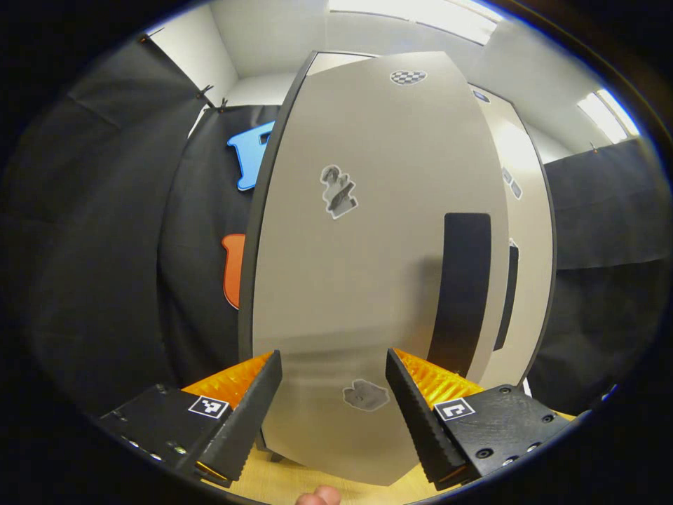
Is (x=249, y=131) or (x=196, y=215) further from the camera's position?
(x=249, y=131)

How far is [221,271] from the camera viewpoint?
631 mm

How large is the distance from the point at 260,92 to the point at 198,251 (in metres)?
0.936

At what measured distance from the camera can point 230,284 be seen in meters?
0.637

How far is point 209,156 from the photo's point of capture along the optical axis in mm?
650

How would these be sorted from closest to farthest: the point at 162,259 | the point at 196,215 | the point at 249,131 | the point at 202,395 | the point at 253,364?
the point at 202,395 < the point at 253,364 < the point at 162,259 < the point at 196,215 < the point at 249,131

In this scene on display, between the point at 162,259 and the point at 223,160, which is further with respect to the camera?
the point at 223,160

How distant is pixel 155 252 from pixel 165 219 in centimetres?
12.5

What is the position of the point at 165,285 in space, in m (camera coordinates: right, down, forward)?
(-0.538, 0.113, 0.544)

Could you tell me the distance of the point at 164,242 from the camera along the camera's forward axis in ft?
1.807

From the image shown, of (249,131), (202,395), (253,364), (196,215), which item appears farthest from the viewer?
(249,131)

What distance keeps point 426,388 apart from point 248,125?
3.234ft

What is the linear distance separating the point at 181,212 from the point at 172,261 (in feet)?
0.583

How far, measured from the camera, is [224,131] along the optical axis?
684 millimetres

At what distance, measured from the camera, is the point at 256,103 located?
767 millimetres

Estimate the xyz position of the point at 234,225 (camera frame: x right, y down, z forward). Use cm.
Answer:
(-33.1, -10.0, 66.9)

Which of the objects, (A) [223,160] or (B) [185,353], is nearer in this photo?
(B) [185,353]

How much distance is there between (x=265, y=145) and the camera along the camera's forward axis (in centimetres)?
70.6

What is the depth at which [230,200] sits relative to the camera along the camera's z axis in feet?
2.208

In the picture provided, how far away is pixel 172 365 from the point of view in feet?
1.681

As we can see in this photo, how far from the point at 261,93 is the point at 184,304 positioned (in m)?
1.122

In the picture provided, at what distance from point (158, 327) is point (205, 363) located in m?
0.207

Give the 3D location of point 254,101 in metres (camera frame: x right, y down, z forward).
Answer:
(-0.390, -0.807, 0.772)
